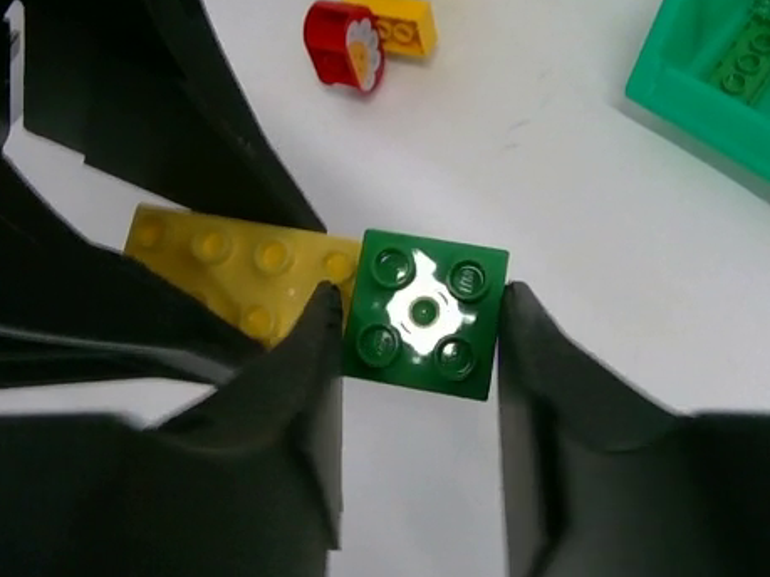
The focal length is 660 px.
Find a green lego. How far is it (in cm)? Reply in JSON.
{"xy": [421, 327], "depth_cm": 13.7}
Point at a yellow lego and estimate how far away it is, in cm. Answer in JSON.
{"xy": [403, 20], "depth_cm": 42.6}
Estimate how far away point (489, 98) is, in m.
0.437
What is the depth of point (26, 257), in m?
0.092
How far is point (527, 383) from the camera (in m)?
0.089
